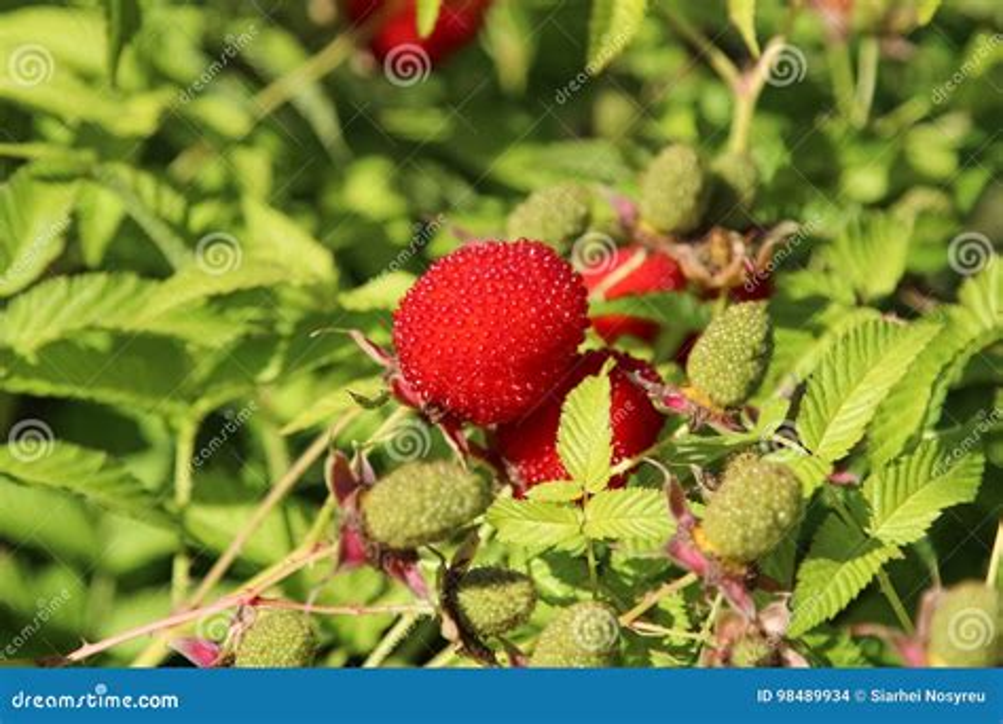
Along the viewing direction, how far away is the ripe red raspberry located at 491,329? Roughly 15.5 inches.
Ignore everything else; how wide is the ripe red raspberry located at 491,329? About 1.0 inches across.
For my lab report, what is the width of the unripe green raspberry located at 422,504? About 0.4 inches across.
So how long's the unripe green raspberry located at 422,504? Roughly 0.7 inches.
